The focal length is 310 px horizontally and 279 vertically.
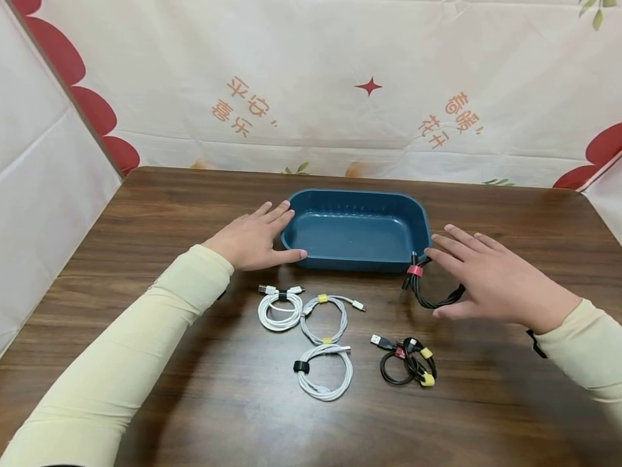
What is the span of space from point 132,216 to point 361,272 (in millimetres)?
455

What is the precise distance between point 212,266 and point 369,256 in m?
0.255

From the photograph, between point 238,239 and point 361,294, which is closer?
point 238,239

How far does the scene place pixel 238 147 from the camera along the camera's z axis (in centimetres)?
63.1

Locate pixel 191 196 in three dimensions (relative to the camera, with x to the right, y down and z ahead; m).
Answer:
(-0.248, -0.085, 0.649)

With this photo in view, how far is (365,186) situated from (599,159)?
0.471m

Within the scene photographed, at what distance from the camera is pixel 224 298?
49.6cm

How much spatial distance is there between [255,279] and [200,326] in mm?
115

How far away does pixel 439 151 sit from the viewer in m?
0.616

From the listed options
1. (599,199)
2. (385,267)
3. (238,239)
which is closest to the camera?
(238,239)

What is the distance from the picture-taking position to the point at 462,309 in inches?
14.62

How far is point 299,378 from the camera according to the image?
1.362 ft

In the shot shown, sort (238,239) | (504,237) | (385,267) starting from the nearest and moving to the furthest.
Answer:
(238,239)
(385,267)
(504,237)

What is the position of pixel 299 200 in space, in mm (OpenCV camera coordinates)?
(-20, -66, 556)

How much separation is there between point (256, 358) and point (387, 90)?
1.680 ft

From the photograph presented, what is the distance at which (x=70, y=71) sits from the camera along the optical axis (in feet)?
1.707

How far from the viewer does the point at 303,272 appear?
527mm

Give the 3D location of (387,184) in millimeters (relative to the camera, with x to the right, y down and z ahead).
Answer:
(168, -118, 670)

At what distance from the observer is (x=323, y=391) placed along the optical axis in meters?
0.401

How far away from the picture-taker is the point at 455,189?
0.660 metres

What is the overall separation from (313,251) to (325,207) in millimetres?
107

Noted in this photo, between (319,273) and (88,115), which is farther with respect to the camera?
(88,115)
